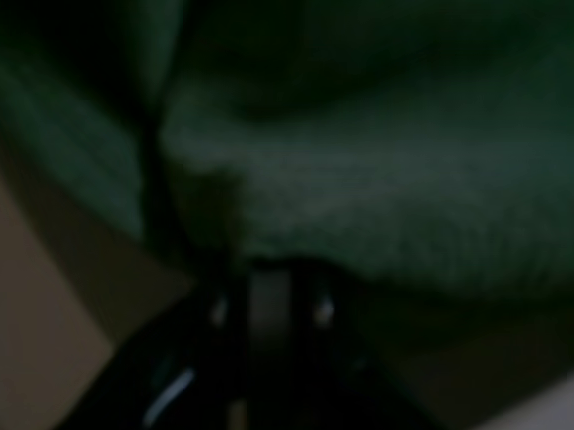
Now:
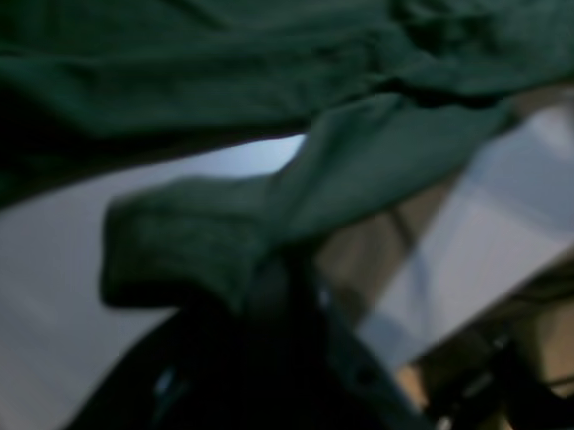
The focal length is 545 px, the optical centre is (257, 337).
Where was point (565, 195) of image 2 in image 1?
out of view
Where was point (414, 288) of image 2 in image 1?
out of view
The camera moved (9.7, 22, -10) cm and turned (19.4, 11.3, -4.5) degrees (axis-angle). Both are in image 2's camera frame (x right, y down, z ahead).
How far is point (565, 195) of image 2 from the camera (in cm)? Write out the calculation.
Same point in image 1: out of view, so can't triangulate
Depth ≈ 42.5 cm
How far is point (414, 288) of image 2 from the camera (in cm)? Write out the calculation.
Same point in image 1: out of view, so can't triangulate
Depth ≈ 33.7 cm
